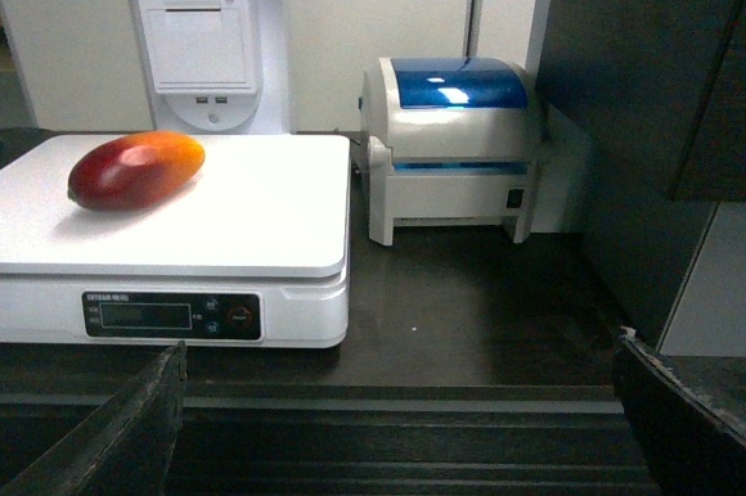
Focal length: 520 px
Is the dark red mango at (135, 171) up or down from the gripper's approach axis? down
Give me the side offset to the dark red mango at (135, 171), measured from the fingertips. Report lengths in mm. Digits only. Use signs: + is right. -176
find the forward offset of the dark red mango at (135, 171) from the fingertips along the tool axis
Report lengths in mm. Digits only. 302
